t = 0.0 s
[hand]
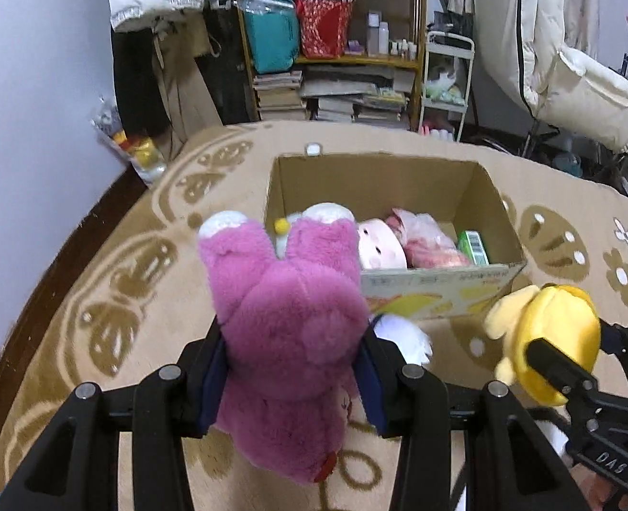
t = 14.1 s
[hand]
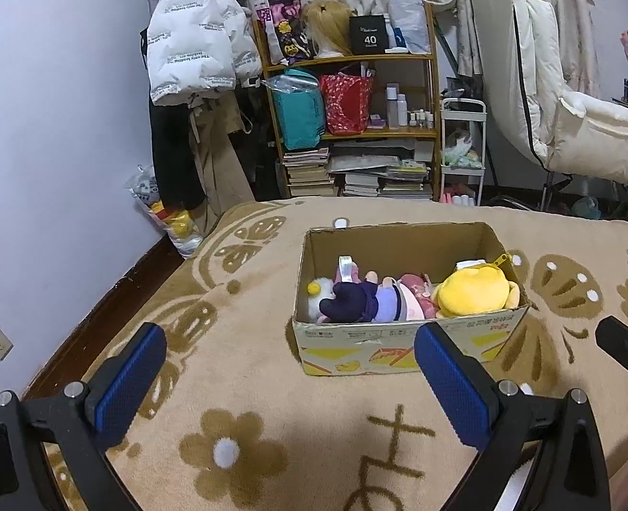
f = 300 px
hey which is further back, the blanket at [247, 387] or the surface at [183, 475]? the blanket at [247, 387]
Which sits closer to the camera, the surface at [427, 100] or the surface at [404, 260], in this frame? the surface at [404, 260]
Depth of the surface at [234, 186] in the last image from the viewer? 121.7 cm
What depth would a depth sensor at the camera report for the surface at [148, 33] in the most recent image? 64.9 cm
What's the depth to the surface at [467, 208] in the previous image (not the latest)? 33.4 cm
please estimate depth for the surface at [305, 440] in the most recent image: 26.8 cm
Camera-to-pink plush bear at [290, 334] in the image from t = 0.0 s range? 9.0 cm
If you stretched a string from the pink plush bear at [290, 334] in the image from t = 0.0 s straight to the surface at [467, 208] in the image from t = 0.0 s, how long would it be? 32.8 cm
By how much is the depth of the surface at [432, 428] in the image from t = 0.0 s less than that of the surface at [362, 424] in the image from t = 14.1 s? 22.0 cm
